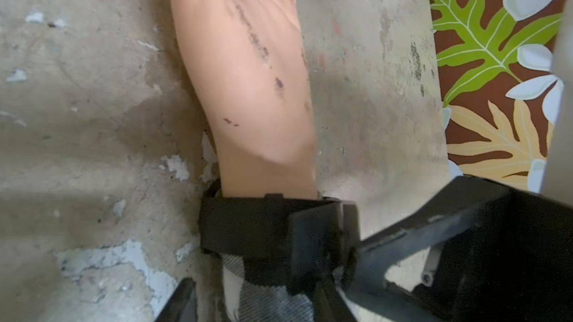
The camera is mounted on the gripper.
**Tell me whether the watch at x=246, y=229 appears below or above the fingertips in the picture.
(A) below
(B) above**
B

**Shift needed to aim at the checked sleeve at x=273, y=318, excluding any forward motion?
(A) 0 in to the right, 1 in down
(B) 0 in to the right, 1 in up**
A

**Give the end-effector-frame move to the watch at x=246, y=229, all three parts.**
0 in to the left, 0 in up, 1 in forward

